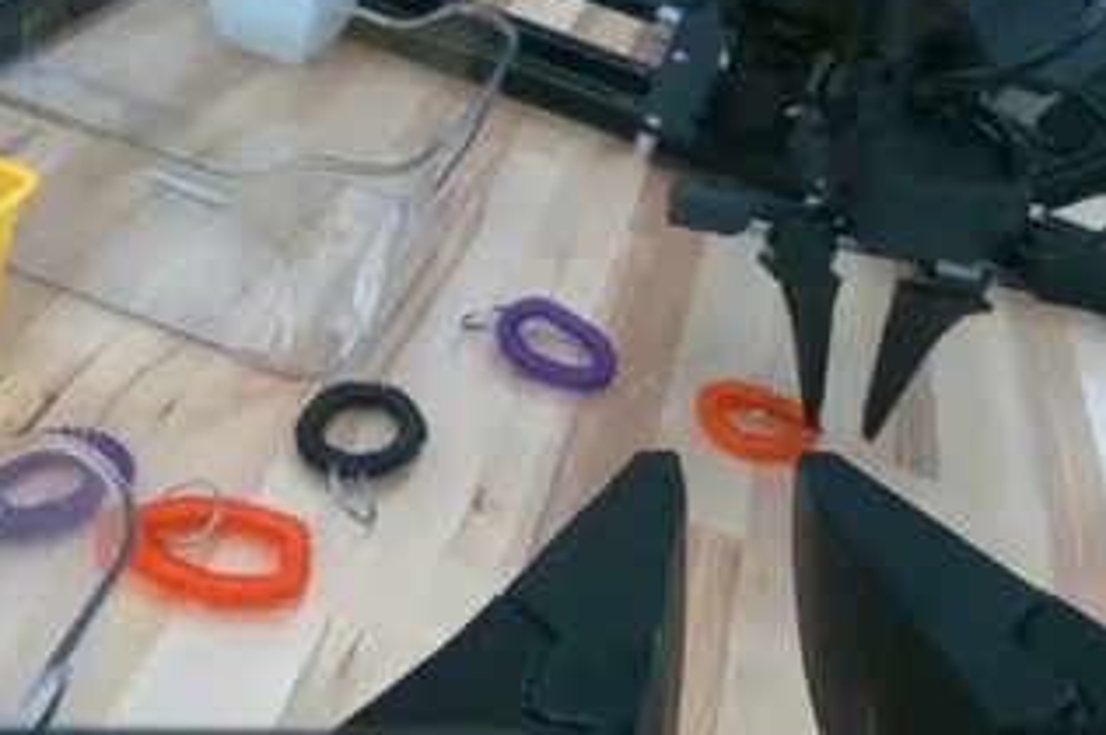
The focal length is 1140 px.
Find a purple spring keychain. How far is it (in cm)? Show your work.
Pixel: (582, 376)
Opposite edges: (488, 312), (614, 375)
Size in pixels = √((614 - 488)² + (375 - 312)²) = 141 px
True size ≈ 6.4 cm
Distance = focal length × true size / size in pixels = 1140 × 6.4 / 141 = 51.7 cm
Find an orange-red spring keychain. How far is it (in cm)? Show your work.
Pixel: (180, 523)
Opposite edges: (134, 551), (309, 551)
Size in pixels = 309 - 134 = 175 px
True size ≈ 5.6 cm
Distance = focal length × true size / size in pixels = 1140 × 5.6 / 175 = 36.5 cm
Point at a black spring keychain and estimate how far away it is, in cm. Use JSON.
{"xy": [341, 463], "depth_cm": 42.1}
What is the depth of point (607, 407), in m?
0.501
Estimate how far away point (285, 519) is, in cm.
39.2
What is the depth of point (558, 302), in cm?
55.2
